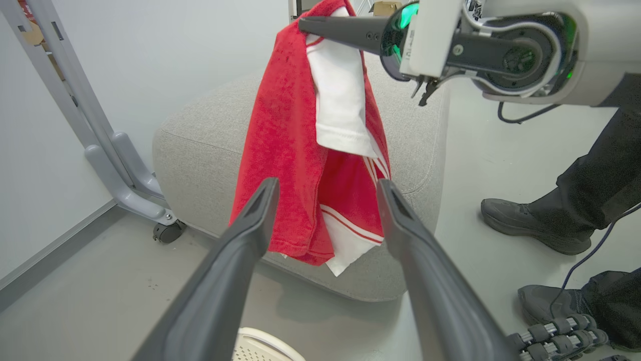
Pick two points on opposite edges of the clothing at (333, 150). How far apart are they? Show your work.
Physical size ≈ 12.9 cm
Edge pixels: (248, 132), (388, 163)
Size in pixels = √((388 − 248)² + (163 − 132)²) = 143 px
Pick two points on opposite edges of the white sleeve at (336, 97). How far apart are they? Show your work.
Physical size ≈ 3.9 cm
Edge pixels: (316, 100), (364, 93)
Size in pixels = √((364 − 316)² + (100 − 93)²) = 49 px
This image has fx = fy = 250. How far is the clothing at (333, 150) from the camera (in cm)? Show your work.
Depth = focal length × physical size / size in pixels = 250 × 12.9 / 143 = 22.6 cm
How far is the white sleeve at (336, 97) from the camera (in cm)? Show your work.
Depth = focal length × physical size / size in pixels = 250 × 3.9 / 49 = 19.9 cm
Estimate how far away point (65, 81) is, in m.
0.493
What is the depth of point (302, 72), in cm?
20.3
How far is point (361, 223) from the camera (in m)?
0.239
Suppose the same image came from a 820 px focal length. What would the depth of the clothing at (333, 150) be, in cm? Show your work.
Depth = focal length × physical size / size in pixels = 820 × 12.9 / 143 = 74.0 cm
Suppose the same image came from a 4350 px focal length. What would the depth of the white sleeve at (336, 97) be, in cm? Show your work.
Depth = focal length × physical size / size in pixels = 4350 × 3.9 / 49 = 346.2 cm
